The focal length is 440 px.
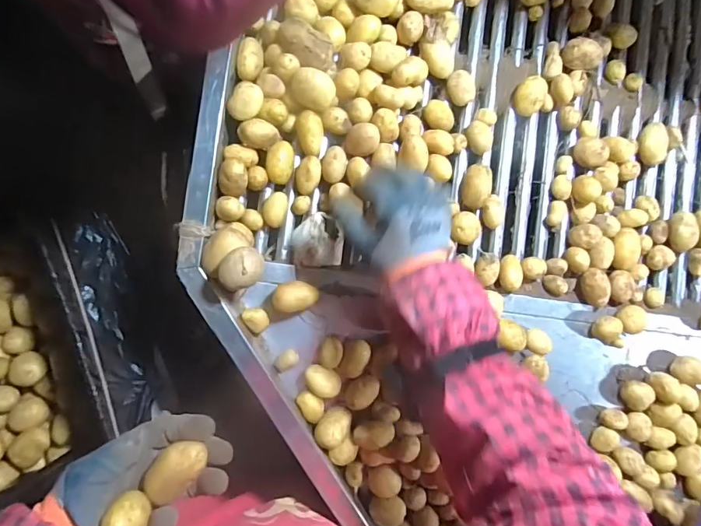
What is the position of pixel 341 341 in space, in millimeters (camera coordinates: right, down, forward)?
(-11, 99, 560)

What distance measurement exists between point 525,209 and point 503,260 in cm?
7.9

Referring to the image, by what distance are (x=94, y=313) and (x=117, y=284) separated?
0.358 ft

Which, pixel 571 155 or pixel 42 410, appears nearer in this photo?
pixel 571 155

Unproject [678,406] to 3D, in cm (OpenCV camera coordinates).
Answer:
(43.7, 19.0, 57.8)

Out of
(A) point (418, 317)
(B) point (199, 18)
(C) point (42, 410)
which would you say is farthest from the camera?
(C) point (42, 410)

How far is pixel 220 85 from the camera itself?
499 mm

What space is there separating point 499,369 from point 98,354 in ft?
1.674

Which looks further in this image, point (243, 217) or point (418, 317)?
point (243, 217)

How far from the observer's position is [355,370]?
21.45 inches

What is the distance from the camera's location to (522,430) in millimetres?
343

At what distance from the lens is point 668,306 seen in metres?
0.613

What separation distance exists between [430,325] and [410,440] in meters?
0.201

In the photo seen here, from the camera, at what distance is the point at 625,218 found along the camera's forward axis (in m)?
0.587

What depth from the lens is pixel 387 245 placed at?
0.427m

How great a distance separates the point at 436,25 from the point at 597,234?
340 millimetres

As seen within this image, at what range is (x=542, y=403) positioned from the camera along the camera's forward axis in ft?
1.231

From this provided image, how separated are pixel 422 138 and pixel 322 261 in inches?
7.86

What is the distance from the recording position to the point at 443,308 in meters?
0.398

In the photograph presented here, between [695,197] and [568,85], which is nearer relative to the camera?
[568,85]

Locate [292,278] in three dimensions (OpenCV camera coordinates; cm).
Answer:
(-7.1, 1.8, 55.4)

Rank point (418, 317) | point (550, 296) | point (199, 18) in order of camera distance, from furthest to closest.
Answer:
1. point (550, 296)
2. point (418, 317)
3. point (199, 18)

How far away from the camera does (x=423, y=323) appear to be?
1.308 ft
